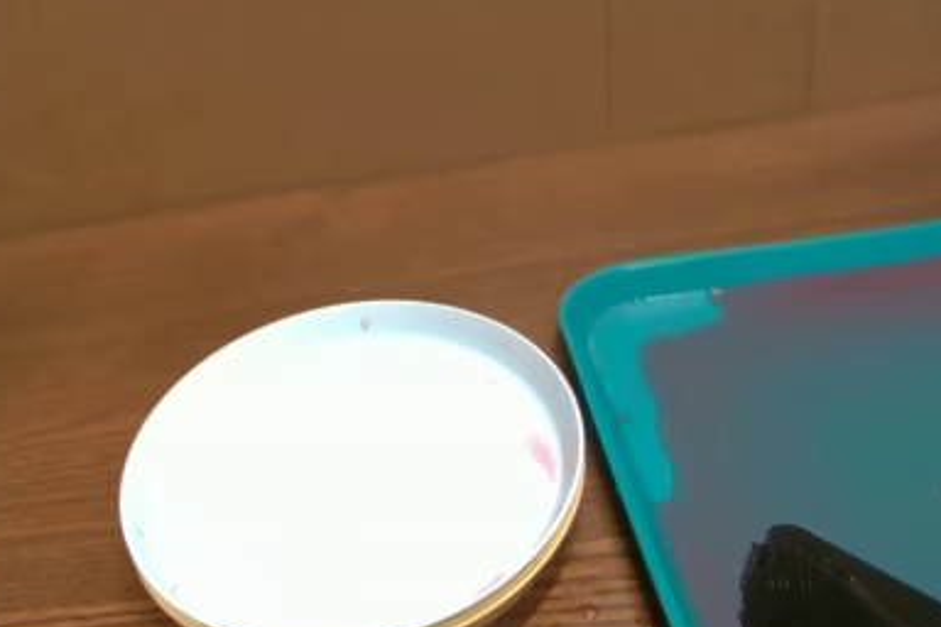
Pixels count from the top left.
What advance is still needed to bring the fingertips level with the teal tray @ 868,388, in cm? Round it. 21
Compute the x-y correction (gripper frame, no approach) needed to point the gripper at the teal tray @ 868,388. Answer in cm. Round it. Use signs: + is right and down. (21, 12)
